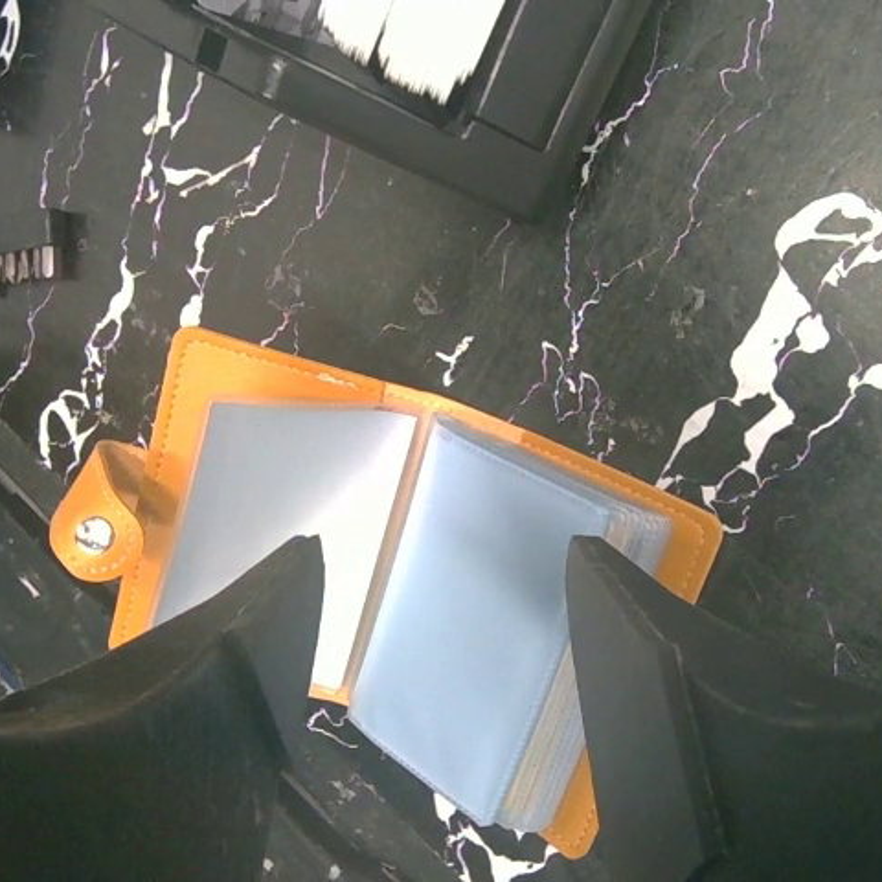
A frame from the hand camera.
What distance separates the card holder at (129, 486) from the camera? A rough figure will do.
Answer:
That's 21 centimetres.
Is the card holder at (129, 486) left or right of the robot hand?
Answer:
For the card holder at (129, 486), it's left.
